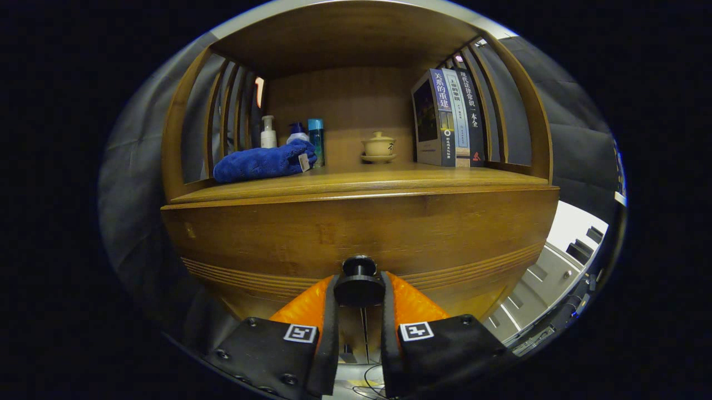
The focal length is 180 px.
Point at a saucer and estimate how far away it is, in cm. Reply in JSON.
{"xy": [376, 159], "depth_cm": 40.6}
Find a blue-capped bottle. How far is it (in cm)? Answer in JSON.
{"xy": [315, 123], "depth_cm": 40.6}
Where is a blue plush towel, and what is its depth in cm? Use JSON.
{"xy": [260, 163], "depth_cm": 25.0}
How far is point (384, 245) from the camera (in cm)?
16.5
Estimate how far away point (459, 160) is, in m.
0.30
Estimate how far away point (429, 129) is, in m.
0.34
